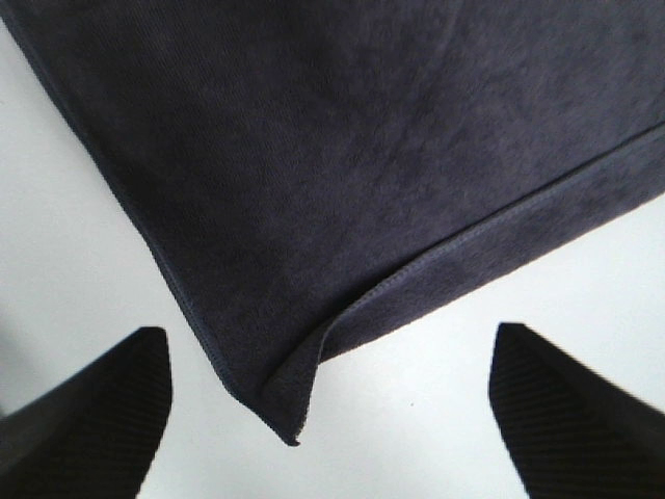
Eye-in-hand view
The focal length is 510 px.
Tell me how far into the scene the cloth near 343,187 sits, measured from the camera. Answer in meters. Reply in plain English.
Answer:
Estimated at 0.236 m.
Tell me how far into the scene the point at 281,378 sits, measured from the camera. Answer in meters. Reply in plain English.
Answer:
Estimated at 0.251 m.
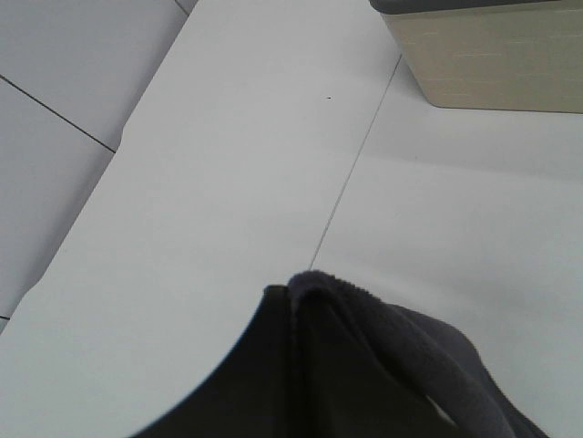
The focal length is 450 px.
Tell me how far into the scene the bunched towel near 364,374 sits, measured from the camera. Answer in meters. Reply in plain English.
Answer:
Estimated at 0.076 m.
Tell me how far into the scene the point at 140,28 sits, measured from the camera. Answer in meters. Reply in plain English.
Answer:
Estimated at 1.024 m.
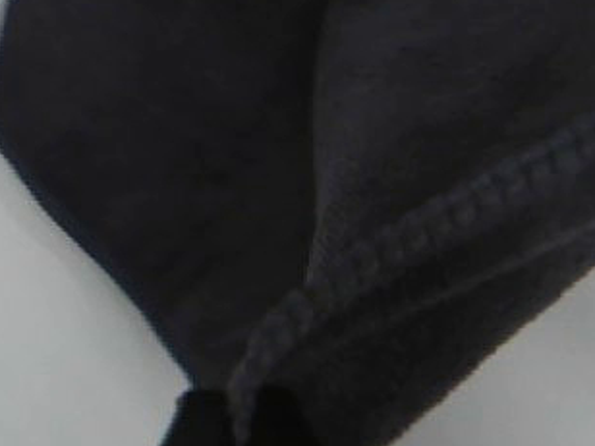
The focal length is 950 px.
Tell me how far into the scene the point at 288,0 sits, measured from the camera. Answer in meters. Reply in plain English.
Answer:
Estimated at 0.307 m.
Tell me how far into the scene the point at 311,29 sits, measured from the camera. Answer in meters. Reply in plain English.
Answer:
Estimated at 0.305 m.
